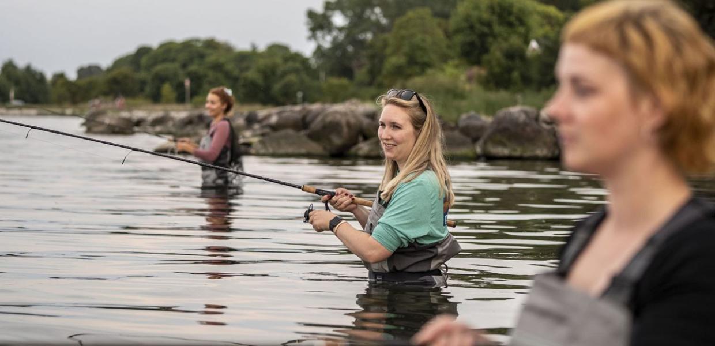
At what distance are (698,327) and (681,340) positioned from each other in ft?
0.14

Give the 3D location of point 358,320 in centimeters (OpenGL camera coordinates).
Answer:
(1, -92, -690)

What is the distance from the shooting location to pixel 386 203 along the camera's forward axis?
675 cm

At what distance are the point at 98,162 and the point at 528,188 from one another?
14326 mm

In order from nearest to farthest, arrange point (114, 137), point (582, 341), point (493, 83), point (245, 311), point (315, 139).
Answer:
point (582, 341)
point (245, 311)
point (315, 139)
point (114, 137)
point (493, 83)

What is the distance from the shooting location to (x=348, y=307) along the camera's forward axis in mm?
7434

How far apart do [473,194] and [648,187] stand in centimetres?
1751

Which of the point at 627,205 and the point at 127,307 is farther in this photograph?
the point at 127,307

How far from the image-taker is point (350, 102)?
5609 cm

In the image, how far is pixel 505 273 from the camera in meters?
9.48

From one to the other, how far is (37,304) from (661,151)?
19.4 feet

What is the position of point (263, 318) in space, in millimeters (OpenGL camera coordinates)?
(-595, -922, -7020)

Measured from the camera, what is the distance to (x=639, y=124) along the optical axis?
2039mm

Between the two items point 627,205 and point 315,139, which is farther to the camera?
point 315,139

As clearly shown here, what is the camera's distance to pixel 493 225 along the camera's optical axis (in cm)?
1384

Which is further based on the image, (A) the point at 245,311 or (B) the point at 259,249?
(B) the point at 259,249

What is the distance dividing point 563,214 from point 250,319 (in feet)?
30.5

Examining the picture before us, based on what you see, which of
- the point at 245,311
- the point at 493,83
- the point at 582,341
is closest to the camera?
the point at 582,341

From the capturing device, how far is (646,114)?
2.03 m

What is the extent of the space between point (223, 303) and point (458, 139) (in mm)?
31569

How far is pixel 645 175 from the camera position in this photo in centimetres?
210

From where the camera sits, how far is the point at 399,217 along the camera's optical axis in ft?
21.2

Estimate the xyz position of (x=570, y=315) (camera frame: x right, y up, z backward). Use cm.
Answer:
(42, -28, -216)
